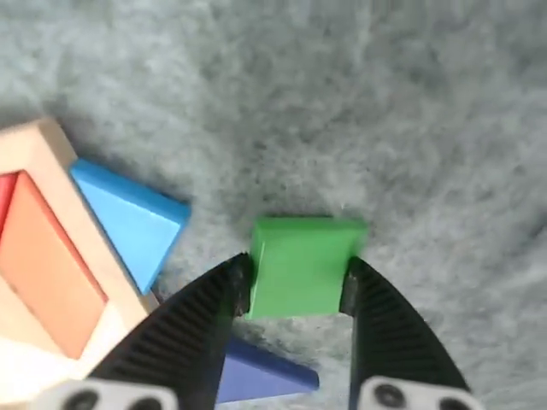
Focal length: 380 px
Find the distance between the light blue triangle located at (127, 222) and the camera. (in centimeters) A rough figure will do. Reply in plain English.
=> 11cm, roughly.
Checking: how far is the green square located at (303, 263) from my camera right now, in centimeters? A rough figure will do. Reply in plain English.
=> 11cm.
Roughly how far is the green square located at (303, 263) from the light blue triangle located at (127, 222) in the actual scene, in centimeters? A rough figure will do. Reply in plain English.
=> Looks like 5cm.
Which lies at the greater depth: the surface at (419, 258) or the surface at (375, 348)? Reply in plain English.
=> The farther one is the surface at (419, 258).
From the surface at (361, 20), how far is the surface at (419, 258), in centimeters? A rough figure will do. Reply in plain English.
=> About 8cm apart.
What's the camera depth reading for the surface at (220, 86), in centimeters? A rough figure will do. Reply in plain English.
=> It's roughly 10cm from the lens.
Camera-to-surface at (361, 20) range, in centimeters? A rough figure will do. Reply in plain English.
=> The depth is 9cm.
